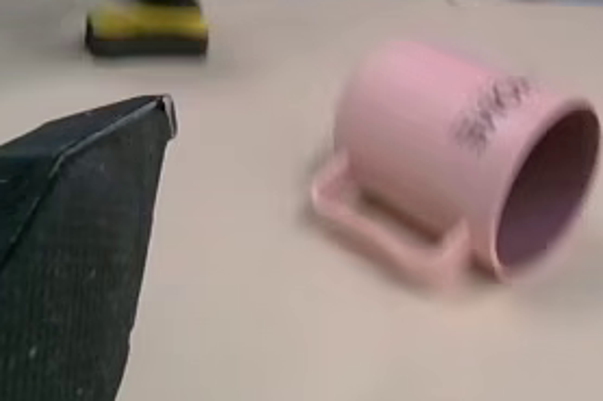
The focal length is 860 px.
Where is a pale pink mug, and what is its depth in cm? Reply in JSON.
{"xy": [450, 141], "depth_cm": 32.1}
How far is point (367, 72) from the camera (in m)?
0.350
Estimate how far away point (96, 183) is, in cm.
8.0
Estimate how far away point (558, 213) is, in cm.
36.0
